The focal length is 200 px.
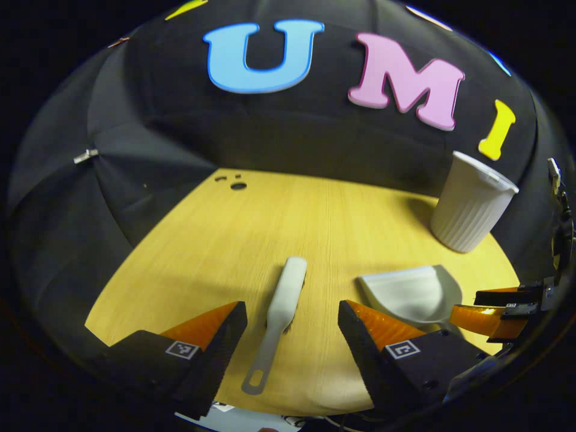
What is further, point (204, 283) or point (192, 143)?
point (192, 143)

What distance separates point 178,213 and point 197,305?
320mm

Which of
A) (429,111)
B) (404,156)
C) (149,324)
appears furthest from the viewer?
(404,156)

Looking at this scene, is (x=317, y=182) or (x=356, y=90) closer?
(x=356, y=90)

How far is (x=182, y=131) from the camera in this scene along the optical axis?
0.52 metres

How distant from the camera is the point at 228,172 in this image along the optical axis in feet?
2.29

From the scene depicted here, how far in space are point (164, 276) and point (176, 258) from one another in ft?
0.18

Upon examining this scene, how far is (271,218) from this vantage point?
0.48 meters

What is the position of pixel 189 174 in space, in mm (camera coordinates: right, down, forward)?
(-378, -184, 657)

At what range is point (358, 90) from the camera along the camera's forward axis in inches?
14.65

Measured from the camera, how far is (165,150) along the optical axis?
55.7 centimetres

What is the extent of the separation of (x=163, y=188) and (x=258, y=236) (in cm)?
47.6

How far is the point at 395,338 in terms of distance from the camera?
0.07m

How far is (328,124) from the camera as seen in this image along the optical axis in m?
0.48

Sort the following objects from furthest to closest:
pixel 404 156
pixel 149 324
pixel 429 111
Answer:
pixel 404 156 > pixel 429 111 > pixel 149 324

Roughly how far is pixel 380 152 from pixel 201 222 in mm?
574

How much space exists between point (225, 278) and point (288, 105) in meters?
0.50

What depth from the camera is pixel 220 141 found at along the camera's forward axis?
22.35 inches

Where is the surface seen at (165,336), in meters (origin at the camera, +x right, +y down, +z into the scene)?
(-0.065, 0.072, 0.066)

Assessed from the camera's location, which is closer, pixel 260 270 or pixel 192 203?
pixel 260 270

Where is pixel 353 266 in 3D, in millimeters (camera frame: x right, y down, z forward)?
(134, 116, 364)

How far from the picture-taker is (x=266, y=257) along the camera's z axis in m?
0.38

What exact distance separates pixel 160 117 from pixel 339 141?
0.60 m
